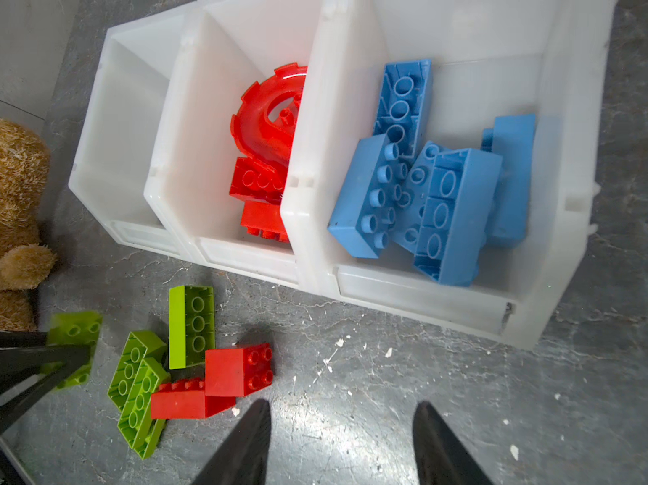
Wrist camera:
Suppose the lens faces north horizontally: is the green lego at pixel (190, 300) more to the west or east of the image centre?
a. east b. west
b
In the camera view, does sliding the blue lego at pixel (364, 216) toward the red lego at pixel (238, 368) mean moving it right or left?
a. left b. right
a
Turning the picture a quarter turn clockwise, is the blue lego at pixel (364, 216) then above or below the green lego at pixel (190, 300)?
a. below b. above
a
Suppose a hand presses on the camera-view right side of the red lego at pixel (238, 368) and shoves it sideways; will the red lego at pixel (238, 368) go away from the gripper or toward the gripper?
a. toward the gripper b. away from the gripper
b
